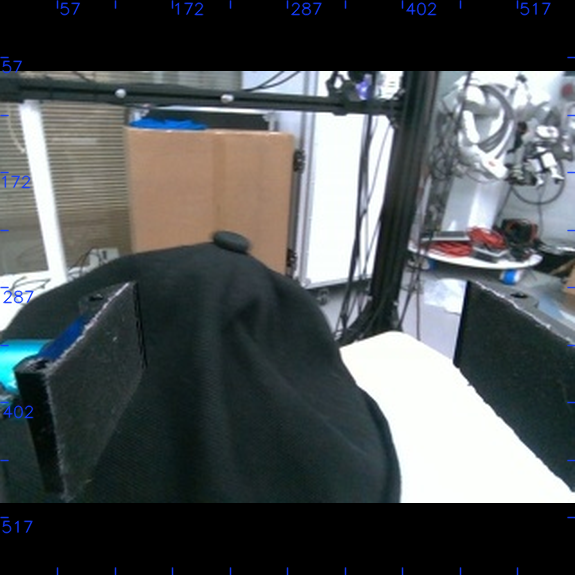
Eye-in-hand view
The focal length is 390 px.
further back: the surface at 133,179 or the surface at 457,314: The surface at 457,314
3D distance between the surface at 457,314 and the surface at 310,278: 0.86 meters
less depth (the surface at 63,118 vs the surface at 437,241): The surface at 63,118
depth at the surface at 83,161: 1.97 meters
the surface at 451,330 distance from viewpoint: 2.10 meters
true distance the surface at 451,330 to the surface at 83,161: 2.12 meters
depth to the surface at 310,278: 2.19 meters
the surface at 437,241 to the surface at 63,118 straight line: 2.47 meters
